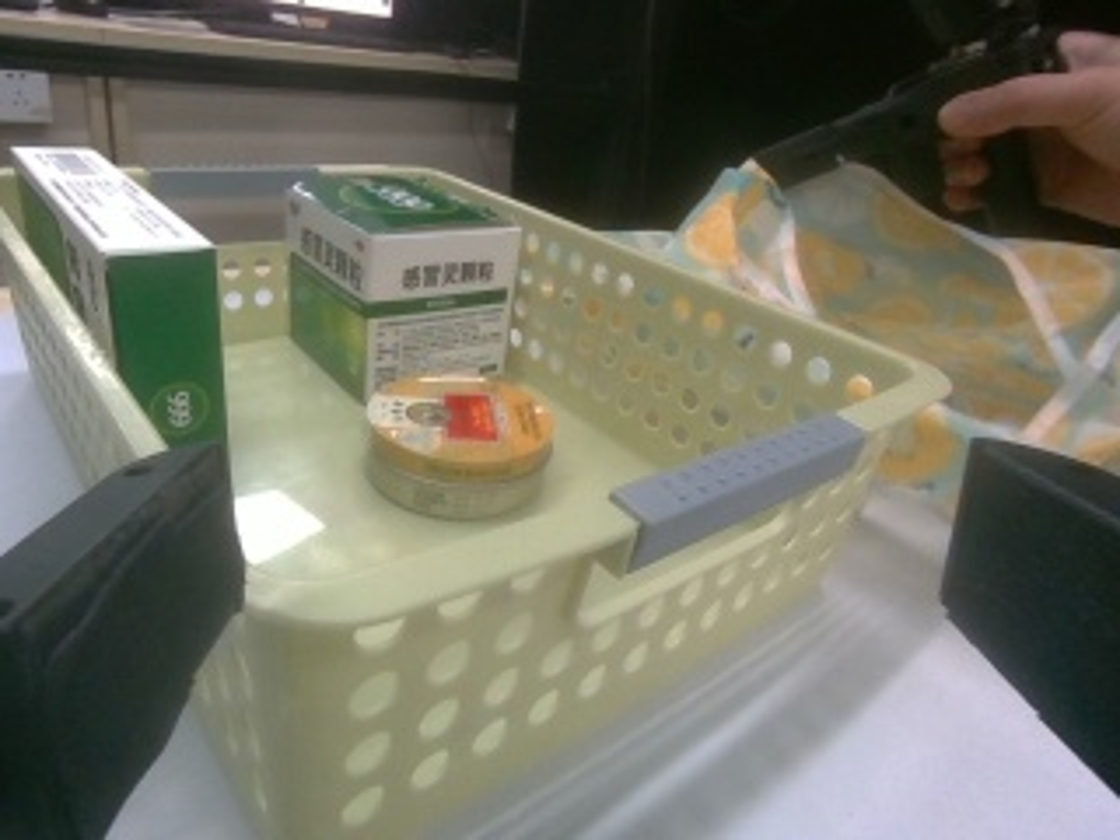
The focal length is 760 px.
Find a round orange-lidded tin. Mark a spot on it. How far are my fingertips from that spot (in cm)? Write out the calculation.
Where the fingertips would meet: pixel (584, 463), depth ≈ 11.2 cm
Round orange-lidded tin: pixel (460, 428), depth ≈ 27.5 cm
Ahead = object depth - fingertip depth = 27.5 - 11.2 = 16.3 cm
Right of the fingertips ≈ -2.9 cm
Down from the fingertips ≈ -0.3 cm
Total distance = √(ahead² + right² + down²) = √(16.3² + (-2.9)² + (-0.3)²) = 16.6 cm
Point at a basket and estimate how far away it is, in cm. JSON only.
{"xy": [439, 645], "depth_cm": 13.3}
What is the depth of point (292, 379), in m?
0.346
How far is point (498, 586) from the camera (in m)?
0.122
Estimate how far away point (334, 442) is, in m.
0.302
